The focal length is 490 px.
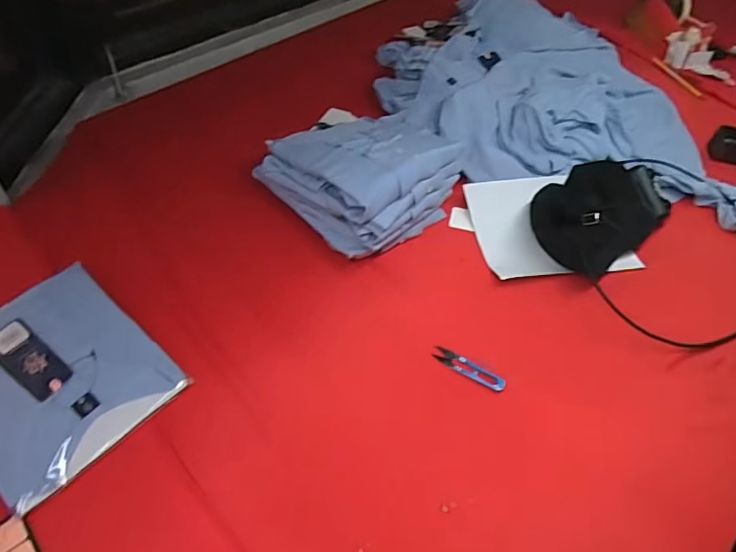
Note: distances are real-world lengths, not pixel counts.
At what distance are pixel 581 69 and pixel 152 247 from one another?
92.1 cm

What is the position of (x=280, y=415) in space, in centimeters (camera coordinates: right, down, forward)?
(-10.8, 17.2, 61.1)

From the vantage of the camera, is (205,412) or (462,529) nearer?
(462,529)

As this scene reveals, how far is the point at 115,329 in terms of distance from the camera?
65.5 cm

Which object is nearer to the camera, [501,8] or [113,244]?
[113,244]

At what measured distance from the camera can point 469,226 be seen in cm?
82.4

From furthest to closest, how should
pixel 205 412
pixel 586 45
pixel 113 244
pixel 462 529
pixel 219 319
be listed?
pixel 586 45 > pixel 113 244 > pixel 219 319 > pixel 205 412 > pixel 462 529

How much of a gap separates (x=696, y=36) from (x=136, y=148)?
49.72 inches

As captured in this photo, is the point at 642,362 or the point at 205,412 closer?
the point at 205,412

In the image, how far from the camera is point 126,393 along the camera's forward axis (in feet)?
2.004

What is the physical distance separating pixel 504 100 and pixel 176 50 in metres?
0.901

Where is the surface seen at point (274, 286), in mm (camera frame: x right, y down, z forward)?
(-136, 16, 727)

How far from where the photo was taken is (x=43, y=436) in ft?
1.895

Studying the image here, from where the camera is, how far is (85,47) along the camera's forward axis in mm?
1167

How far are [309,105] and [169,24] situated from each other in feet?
1.383

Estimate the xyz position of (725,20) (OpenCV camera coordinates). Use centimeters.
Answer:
(111.2, -79.4, 151.9)

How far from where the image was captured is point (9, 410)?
0.588 metres

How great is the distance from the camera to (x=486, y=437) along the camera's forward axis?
613mm

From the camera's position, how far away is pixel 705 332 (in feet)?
2.371

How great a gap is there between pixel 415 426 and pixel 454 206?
0.390 meters

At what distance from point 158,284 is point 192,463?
0.266 meters

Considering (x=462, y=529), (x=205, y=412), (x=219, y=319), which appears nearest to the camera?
(x=462, y=529)

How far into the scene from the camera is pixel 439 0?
53.26 inches
